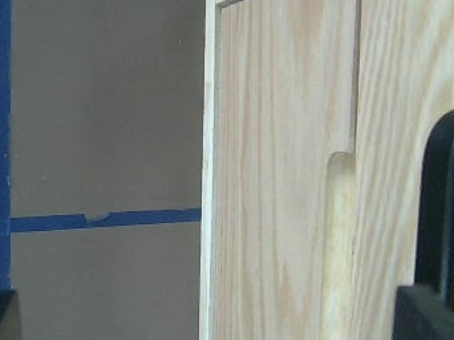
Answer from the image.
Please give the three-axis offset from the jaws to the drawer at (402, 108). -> right by 83 mm / up by 39 mm / forward by 102 mm
